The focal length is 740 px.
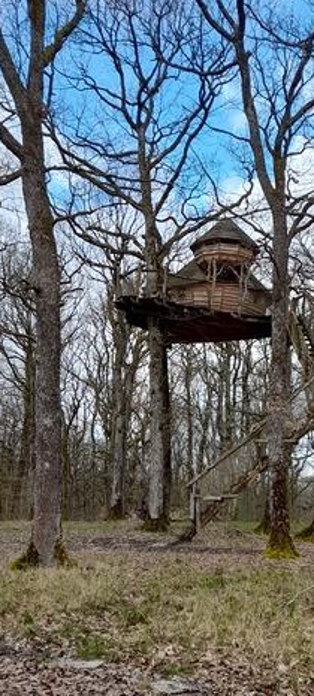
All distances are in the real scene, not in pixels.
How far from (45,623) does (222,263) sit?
11148mm

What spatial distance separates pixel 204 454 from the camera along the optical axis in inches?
1349

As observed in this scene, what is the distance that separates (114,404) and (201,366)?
5283 millimetres

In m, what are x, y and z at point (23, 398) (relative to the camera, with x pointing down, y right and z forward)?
(2.14, -5.64, 31.61)

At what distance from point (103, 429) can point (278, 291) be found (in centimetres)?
2027

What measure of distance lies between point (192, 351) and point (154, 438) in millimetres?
13897

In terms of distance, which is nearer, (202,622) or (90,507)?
(202,622)

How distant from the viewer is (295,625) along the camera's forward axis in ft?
22.5

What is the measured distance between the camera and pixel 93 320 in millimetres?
31462

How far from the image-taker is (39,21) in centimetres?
1139

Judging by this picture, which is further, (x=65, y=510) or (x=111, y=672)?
(x=65, y=510)

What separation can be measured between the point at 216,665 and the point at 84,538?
1036 cm

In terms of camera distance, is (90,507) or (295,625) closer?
(295,625)

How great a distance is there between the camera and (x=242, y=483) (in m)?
15.1

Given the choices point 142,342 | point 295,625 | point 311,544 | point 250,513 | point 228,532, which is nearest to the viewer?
point 295,625

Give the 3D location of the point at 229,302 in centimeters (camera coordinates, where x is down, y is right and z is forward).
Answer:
(-101, 162, 1648)

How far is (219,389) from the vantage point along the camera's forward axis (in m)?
31.0

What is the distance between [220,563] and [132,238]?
6644mm

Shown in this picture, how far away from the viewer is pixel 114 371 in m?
26.0

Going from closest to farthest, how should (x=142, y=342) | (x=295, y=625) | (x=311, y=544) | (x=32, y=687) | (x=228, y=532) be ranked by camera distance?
1. (x=32, y=687)
2. (x=295, y=625)
3. (x=311, y=544)
4. (x=228, y=532)
5. (x=142, y=342)

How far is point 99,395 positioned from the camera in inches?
1235

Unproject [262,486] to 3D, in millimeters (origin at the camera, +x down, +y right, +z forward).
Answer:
(6128, 4662, 32290)

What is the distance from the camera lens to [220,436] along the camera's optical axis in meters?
30.1
